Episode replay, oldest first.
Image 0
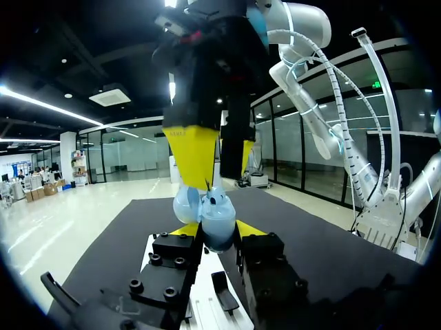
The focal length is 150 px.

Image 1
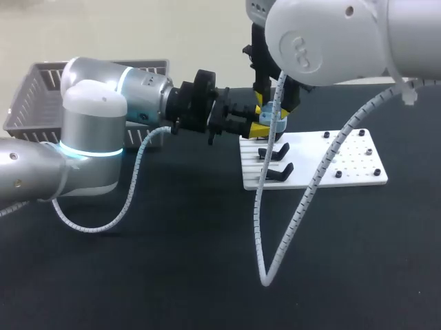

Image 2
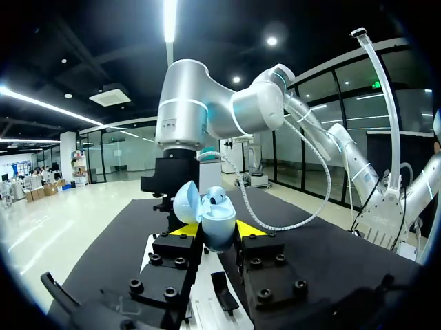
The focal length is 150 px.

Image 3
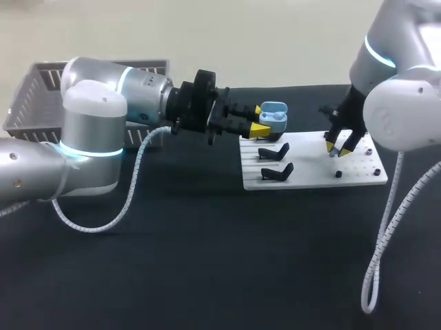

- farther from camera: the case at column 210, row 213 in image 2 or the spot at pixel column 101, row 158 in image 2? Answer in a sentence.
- The spot at pixel column 101, row 158 in image 2 sits farther back.
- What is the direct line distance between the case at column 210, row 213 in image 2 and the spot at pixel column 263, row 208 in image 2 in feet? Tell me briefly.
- ~1.5 feet
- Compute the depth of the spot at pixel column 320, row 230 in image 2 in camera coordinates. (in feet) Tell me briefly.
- About 1.0 feet from the camera.
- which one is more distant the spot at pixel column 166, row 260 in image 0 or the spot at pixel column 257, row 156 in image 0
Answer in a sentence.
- That's the spot at pixel column 257, row 156 in image 0.
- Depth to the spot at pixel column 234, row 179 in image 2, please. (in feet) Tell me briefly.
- Around 13.2 feet.
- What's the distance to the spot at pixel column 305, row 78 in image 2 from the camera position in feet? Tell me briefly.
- Roughly 7.3 feet from the viewpoint.
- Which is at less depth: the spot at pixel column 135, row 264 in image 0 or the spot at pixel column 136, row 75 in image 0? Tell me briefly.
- The spot at pixel column 135, row 264 in image 0.
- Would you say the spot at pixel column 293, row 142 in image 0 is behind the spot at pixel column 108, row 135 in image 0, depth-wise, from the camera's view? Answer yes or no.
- No
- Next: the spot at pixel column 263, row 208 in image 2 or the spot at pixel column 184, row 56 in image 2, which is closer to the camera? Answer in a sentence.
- That's the spot at pixel column 263, row 208 in image 2.
